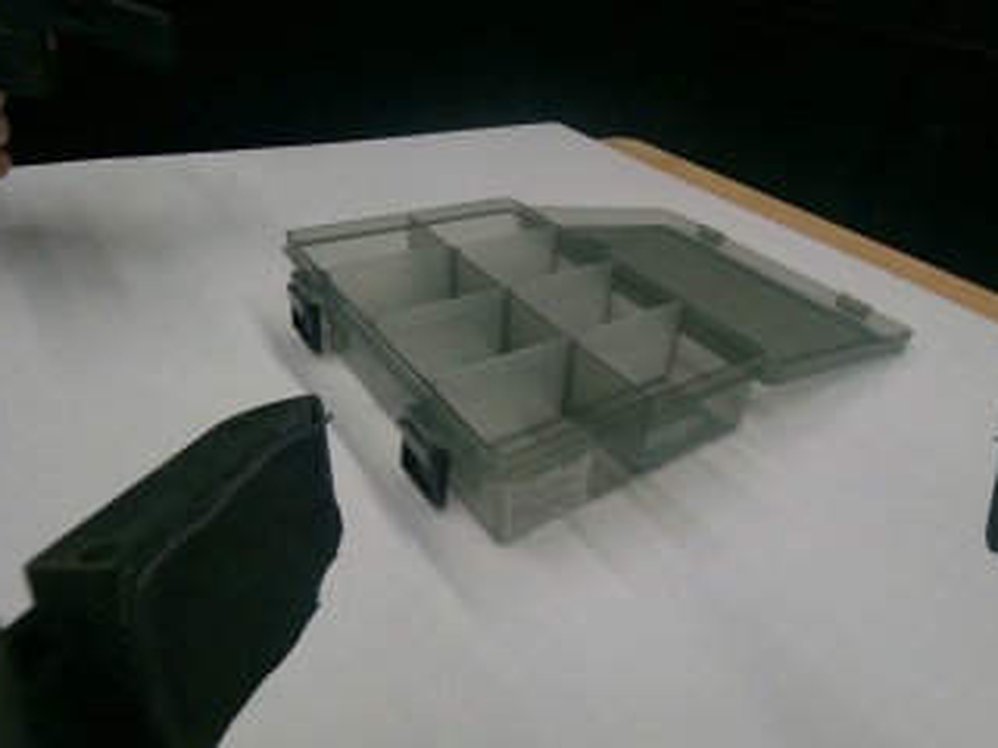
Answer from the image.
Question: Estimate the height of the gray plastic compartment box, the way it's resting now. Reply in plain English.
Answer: It's 4.4 cm tall.

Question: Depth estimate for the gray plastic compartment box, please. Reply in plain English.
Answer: Somewhere near 26.3 cm.

